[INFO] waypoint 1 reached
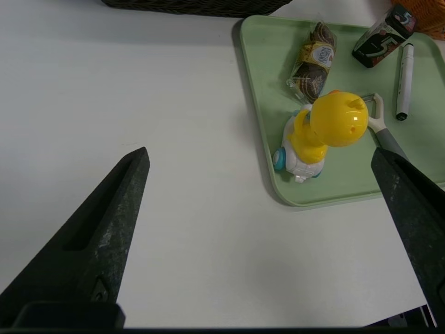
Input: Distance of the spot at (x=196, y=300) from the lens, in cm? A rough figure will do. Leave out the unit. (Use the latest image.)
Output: 29
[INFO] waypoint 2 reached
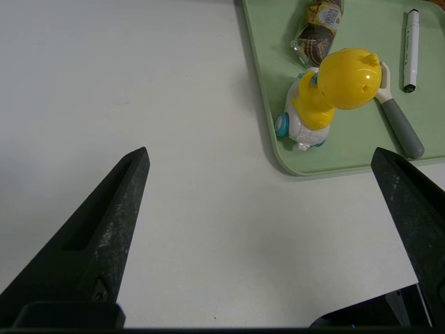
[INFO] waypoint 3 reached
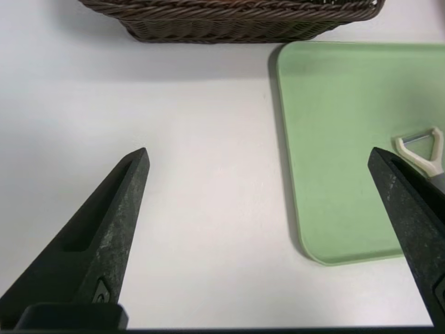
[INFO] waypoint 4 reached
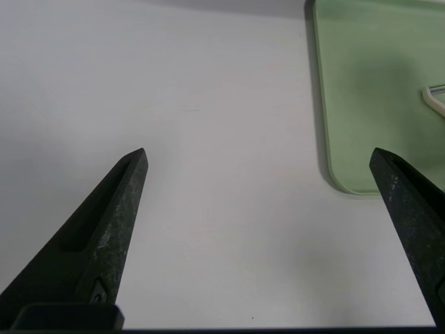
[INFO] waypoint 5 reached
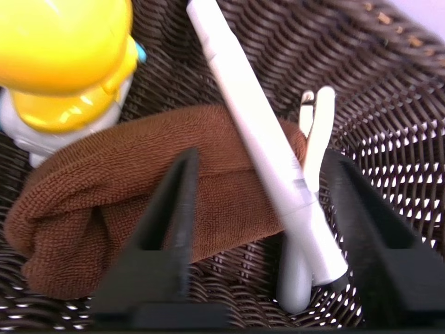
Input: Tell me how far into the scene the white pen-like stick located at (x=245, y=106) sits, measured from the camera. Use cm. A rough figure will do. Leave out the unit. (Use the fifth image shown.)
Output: 14
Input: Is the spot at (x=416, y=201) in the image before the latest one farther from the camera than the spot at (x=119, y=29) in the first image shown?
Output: no
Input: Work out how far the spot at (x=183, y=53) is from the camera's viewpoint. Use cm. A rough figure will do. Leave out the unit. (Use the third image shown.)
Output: 36
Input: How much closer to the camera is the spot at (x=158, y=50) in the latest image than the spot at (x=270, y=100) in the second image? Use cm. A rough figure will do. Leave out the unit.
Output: 13
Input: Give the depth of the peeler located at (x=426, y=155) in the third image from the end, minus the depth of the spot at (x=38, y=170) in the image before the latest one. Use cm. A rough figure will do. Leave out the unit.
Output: 8
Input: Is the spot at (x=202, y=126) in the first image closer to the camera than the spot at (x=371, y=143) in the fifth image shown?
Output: no
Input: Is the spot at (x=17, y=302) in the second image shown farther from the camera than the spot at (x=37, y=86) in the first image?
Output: no
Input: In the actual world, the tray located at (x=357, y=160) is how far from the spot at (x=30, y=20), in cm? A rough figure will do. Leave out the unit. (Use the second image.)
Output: 38
